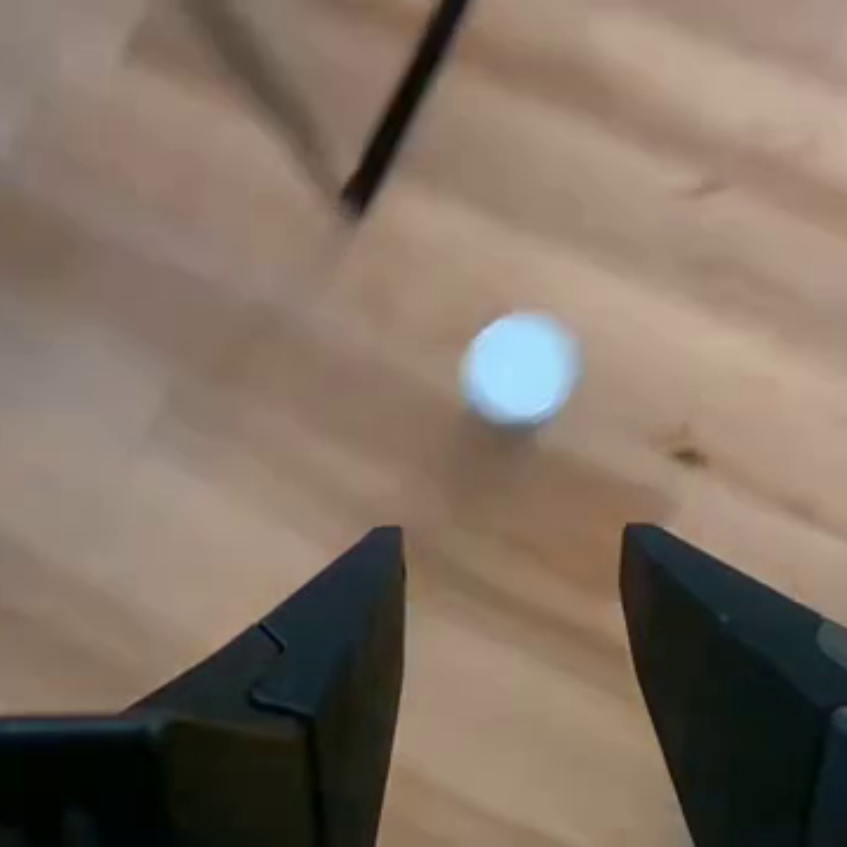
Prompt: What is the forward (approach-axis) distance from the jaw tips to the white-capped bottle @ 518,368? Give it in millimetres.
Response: Approx. 86 millimetres.

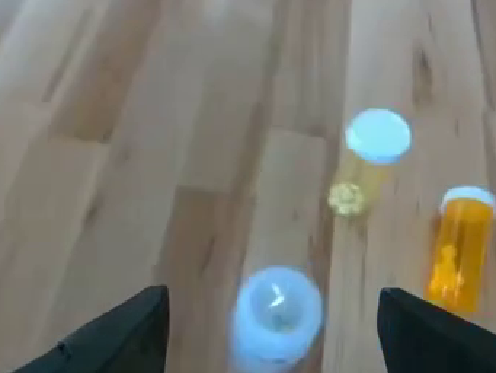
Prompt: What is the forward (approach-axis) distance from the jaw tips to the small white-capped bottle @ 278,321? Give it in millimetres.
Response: Approx. 54 millimetres.

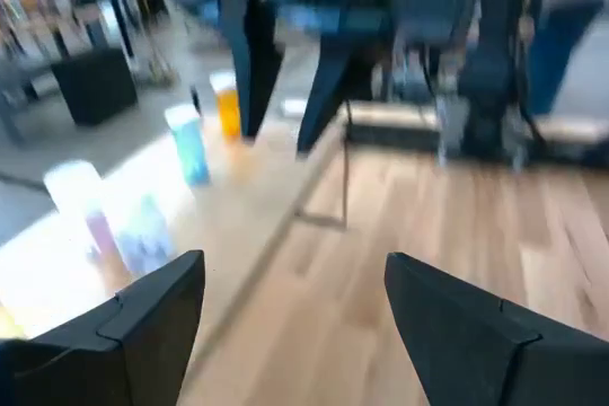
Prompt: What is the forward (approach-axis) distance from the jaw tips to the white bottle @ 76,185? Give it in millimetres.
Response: Approx. 127 millimetres.

